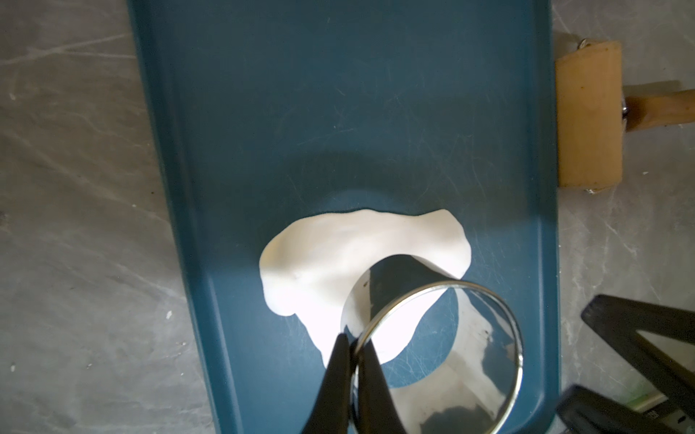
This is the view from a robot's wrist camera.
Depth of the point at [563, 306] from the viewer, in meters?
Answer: Its depth is about 0.23 meters.
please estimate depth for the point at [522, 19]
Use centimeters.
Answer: Estimated at 18 centimeters.
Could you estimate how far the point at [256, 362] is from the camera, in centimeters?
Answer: Looks like 16 centimeters.
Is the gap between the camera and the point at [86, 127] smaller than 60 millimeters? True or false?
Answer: False.
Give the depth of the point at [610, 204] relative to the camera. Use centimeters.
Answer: Close to 23 centimeters.
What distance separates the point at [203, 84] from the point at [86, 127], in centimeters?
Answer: 6 centimeters or so.
